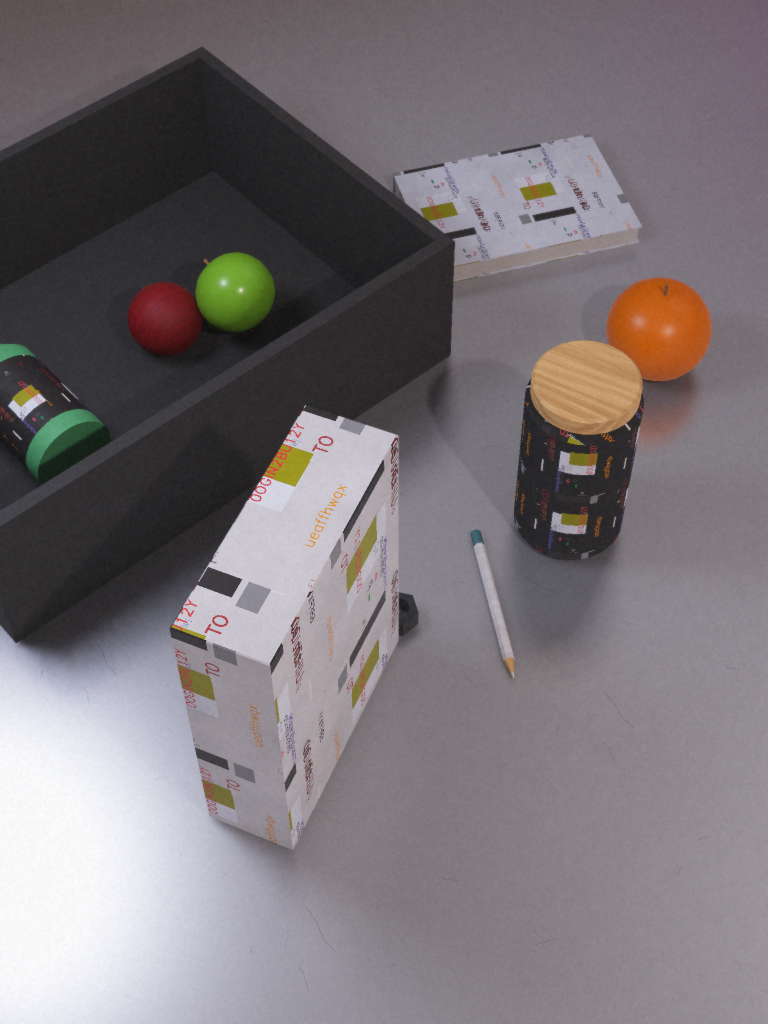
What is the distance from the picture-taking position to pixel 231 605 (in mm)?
834

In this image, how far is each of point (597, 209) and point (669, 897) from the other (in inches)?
23.28

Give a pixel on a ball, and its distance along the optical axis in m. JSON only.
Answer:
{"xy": [164, 319], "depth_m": 1.191}

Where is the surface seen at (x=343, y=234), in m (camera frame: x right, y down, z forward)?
(-0.032, -0.217, 1.243)

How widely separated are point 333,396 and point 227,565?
33.2 cm

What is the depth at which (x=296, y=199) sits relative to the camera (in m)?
1.272

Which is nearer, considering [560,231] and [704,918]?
[704,918]

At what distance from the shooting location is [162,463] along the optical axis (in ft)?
3.497

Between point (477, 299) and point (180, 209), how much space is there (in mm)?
266

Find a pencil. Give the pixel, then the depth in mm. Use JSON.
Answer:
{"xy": [493, 600], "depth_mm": 1090}

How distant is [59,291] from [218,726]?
0.513 meters

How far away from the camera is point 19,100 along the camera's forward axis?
56.12 inches

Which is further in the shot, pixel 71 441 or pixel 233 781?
pixel 71 441

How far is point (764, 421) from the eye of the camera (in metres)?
1.194

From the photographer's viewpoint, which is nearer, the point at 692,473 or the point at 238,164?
the point at 692,473

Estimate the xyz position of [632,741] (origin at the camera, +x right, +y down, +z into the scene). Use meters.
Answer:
(0.161, 0.149, 1.032)

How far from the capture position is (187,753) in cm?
102.9

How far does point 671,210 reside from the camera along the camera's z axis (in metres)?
1.333

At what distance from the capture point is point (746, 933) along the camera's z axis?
953 millimetres
